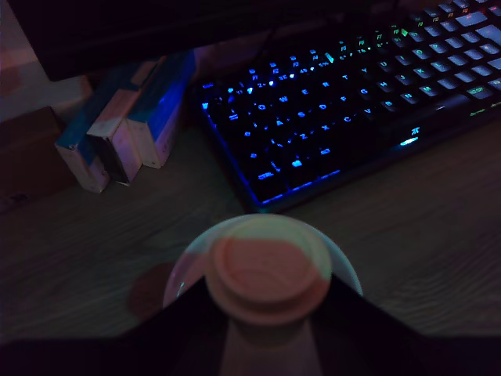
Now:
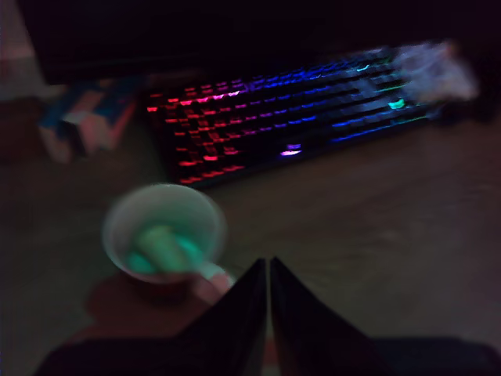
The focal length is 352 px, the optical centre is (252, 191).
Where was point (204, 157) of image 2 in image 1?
[283, 164]
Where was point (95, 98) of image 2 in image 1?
[128, 99]
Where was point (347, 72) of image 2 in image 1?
[468, 18]
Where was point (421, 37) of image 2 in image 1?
out of view
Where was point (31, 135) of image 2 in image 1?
[52, 159]
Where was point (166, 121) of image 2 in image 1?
[226, 118]
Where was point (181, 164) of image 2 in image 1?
[252, 176]
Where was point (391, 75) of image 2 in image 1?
out of view
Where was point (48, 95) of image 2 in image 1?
[70, 103]
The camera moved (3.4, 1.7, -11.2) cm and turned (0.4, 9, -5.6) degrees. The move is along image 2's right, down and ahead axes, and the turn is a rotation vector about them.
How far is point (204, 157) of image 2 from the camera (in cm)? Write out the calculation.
In image 1: (283, 164)
Lens distortion: small
With the camera's turn undone = (283, 164) rotated by (-0.4, -9, 5.6) degrees = (230, 167)
Shift in x = 230 - 204 = 26 px
Pixels from centre = 230 - 252 = -22 px
Depth = (focal length * move right - pixels from centre * move ahead) / shift = (352 * 3.4 - (-22) * (-11.2)) / 26 = (1196.8 - 246.4) / 26 = 950.4 / 26 = 36.6 cm
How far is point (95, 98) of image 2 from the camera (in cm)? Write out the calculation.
In image 1: (128, 99)
Lens distortion: small
With the camera's turn undone = (128, 99) rotated by (-0.4, -9, 5.6) degrees = (73, 80)
Shift in x = 73 - 95 = -22 px
Pixels from centre = 73 - 252 = -179 px
Depth = (focal length * move right - pixels from centre * move ahead) / shift = (352 * 3.4 - (-179) * (-11.2)) / (-22) = (1196.8 - 2004.8) / (-22) = -808 / (-22) = 36.7 cm
